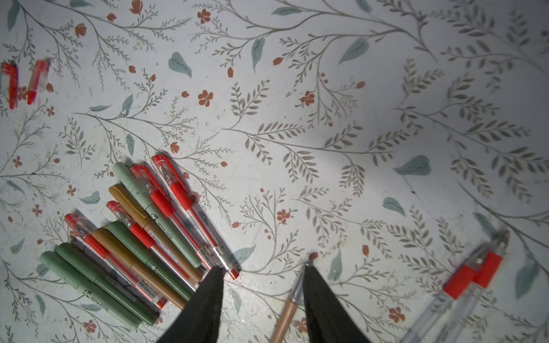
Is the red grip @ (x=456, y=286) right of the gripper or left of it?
right
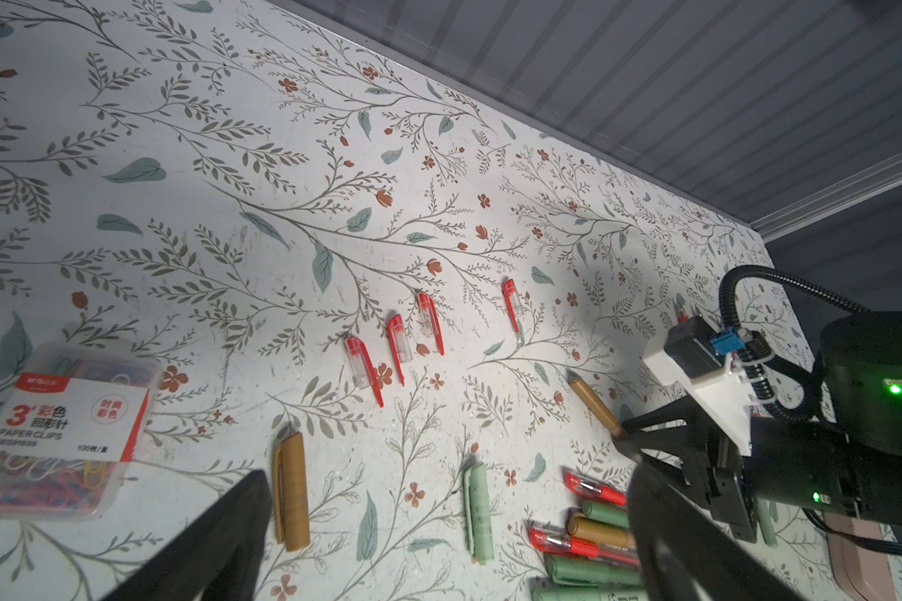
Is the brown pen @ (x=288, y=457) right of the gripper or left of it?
left
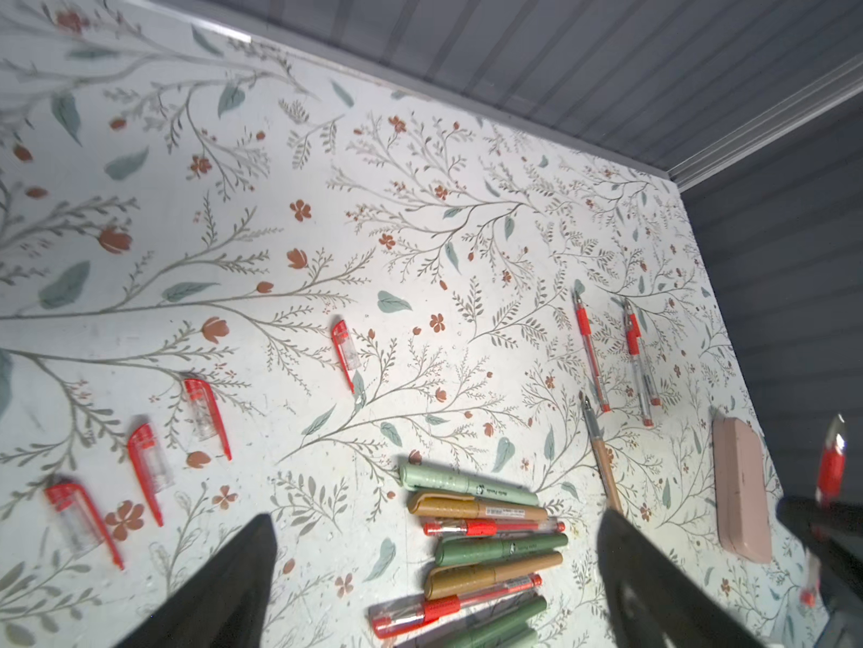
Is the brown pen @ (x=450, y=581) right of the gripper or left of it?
right
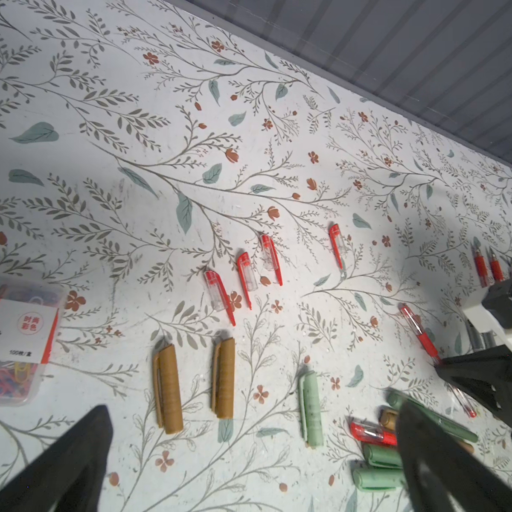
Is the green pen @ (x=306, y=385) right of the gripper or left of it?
right
